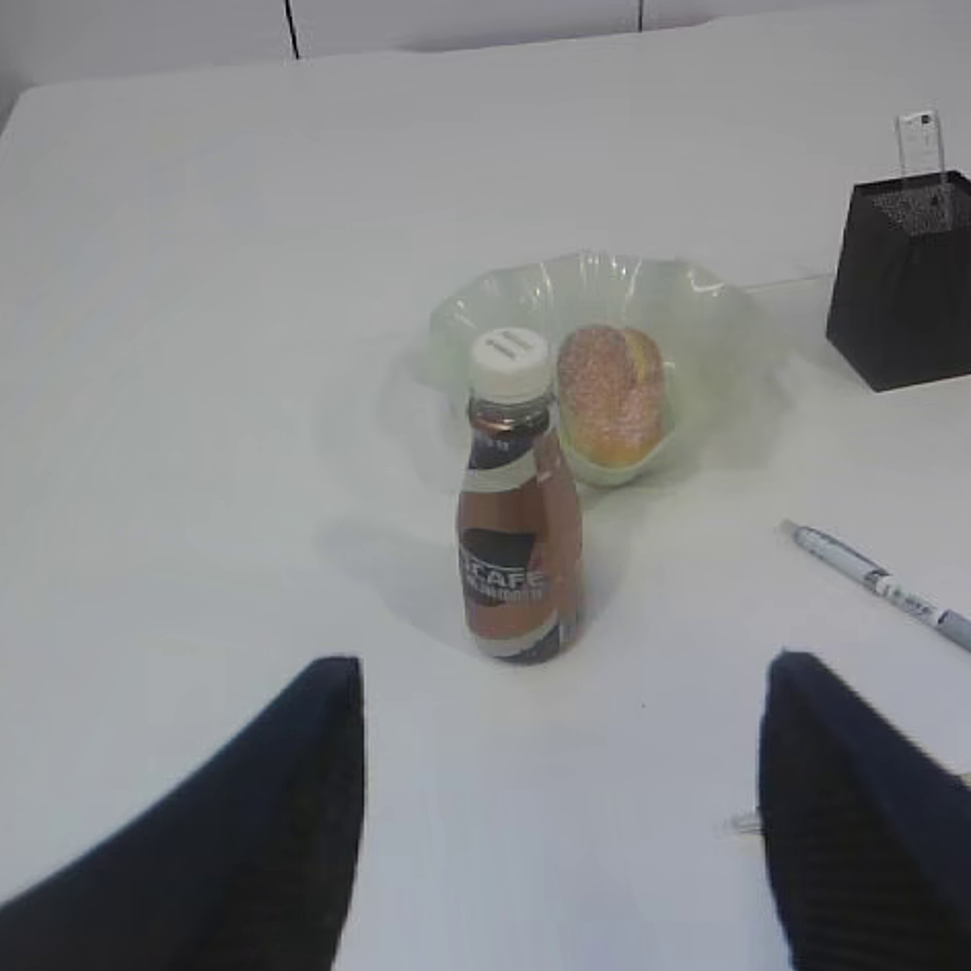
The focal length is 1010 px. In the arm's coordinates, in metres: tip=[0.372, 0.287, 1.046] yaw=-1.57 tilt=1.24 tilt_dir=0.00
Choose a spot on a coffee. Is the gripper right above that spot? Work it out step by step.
Coffee: pixel (517, 533)
Spot straight below the gripper: below the image
Gap right in the image ≈ -0.015 m
Gap up in the image ≈ 0.236 m
Image right, in the arm's axes = (cos(yaw), sin(yaw)) = (cos(-1.57), sin(-1.57)) = (0.001, -1.000)
Image up, in the arm's axes = (-sin(yaw), cos(yaw)) = (1.000, 0.001)
Move = gap right × image right + gap up × image up = -0.015 × (0.001, -1.000) + 0.236 × (1.000, 0.001) = (0.236, 0.015) m
New position = tip + move = (0.372, 0.287) + (0.236, 0.015) = (0.608, 0.302) m
Distance to move = √(0.236² + 0.015²) = 0.236 m
Lined up (within 0.02 m)? 0.236 ≥ 0.02, so no
